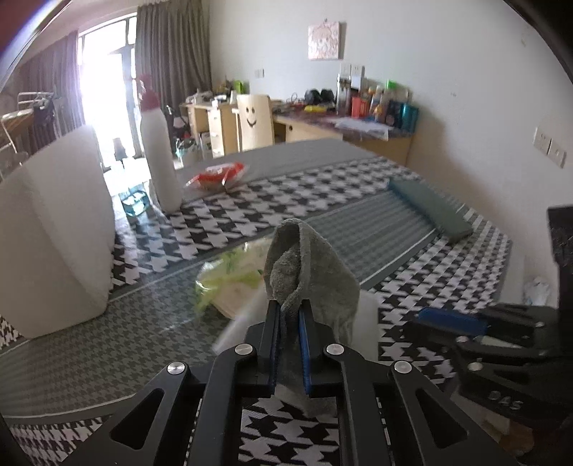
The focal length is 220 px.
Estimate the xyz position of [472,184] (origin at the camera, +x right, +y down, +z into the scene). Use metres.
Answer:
(0.871, -0.308, 0.736)

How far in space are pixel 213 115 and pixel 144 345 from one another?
1.902m

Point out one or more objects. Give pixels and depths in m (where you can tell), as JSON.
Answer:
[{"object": "grey cloth", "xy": [312, 265], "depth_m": 0.134}, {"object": "big white box", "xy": [57, 229]}, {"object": "bottle", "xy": [159, 151], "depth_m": 0.220}]

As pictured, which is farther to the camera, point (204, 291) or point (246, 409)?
point (204, 291)

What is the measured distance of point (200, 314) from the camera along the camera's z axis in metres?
0.169

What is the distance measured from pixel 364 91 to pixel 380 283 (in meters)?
1.207

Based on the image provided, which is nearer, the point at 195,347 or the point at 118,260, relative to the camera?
the point at 195,347

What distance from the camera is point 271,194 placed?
0.310m

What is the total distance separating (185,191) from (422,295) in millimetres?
358

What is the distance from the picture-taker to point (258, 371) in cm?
7.2

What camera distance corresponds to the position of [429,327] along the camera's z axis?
0.390 ft

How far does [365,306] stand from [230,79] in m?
3.044

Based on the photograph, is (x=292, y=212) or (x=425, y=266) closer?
(x=425, y=266)

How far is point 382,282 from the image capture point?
198 mm

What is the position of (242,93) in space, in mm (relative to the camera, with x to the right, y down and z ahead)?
(-500, -1734, 1955)

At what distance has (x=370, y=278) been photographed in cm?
20.2

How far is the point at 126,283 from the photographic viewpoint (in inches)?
7.30

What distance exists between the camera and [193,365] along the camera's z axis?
0.136m
